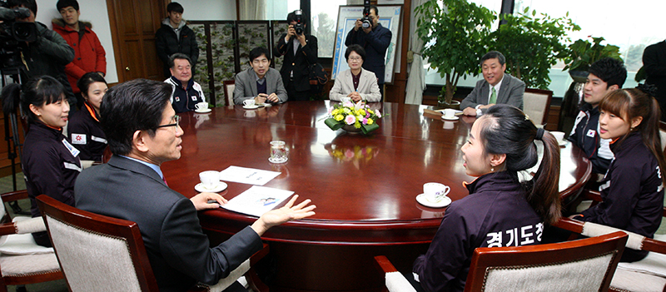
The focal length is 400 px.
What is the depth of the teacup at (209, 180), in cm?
157.9
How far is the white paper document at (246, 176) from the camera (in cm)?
176.4
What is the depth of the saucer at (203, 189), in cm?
159.5
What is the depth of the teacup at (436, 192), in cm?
147.6
